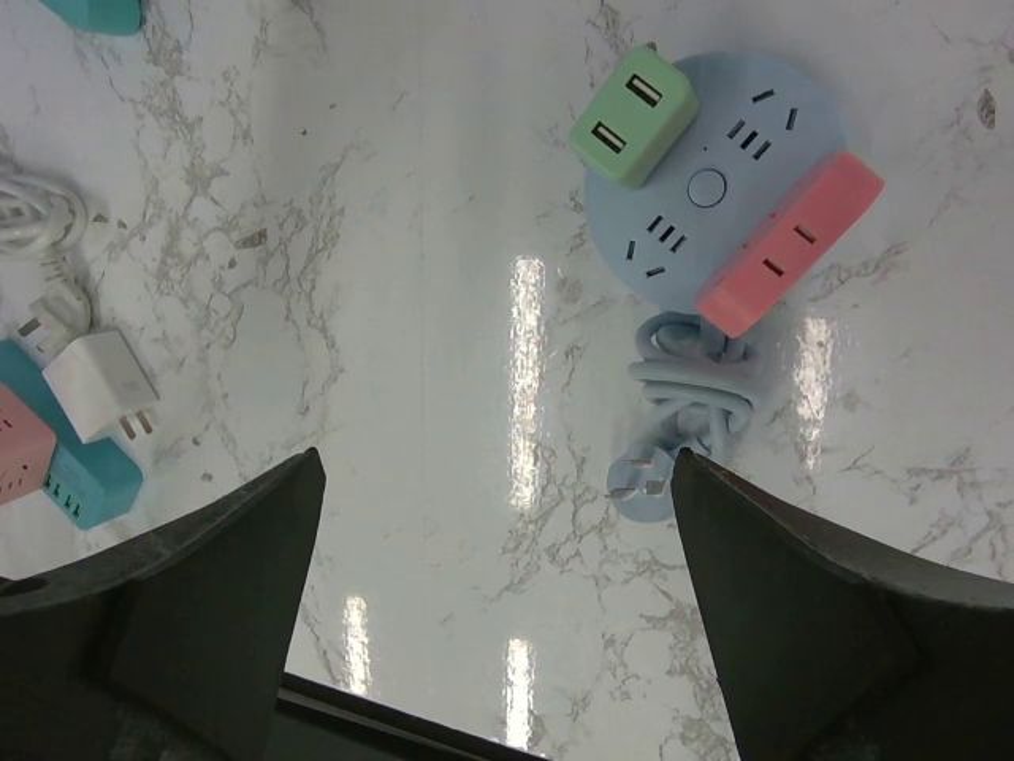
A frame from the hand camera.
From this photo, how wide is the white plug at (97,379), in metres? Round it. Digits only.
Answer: 0.05
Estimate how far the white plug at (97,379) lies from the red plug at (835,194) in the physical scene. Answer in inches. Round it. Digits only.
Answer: 16
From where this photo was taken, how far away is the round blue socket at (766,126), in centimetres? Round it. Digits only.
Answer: 23
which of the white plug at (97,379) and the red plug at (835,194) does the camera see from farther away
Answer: white plug
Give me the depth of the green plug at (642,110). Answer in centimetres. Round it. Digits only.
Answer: 20
